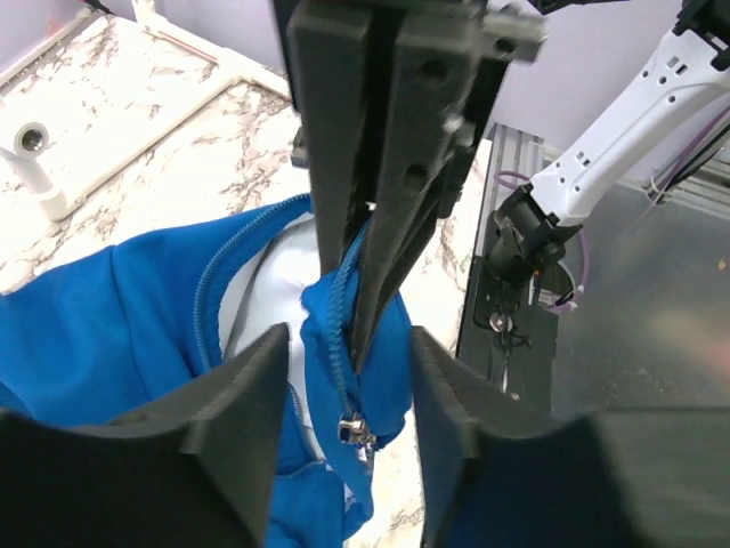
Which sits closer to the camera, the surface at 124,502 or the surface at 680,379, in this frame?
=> surface at 124,502
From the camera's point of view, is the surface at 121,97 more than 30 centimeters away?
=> Yes.
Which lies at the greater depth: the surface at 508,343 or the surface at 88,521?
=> surface at 508,343
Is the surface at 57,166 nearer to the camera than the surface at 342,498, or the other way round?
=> surface at 342,498
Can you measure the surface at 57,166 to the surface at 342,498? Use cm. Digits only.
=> 55.2
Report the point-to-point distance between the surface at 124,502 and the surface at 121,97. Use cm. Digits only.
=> 76.5
